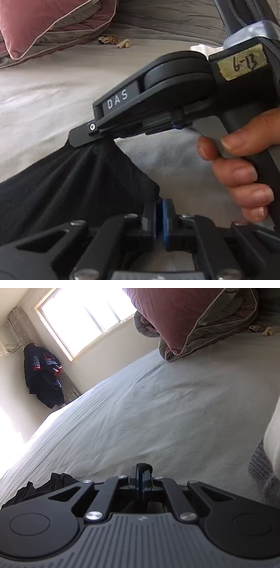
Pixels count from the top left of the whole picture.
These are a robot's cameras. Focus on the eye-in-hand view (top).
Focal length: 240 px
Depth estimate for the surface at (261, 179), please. The depth is 14.9 centimetres.
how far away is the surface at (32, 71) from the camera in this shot Its depth is about 48.7 centimetres.
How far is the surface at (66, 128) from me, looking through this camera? The camera is 27.4 centimetres from the surface at (66, 128).
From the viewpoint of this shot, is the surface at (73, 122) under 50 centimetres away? Yes.
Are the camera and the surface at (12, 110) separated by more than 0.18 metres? Yes.
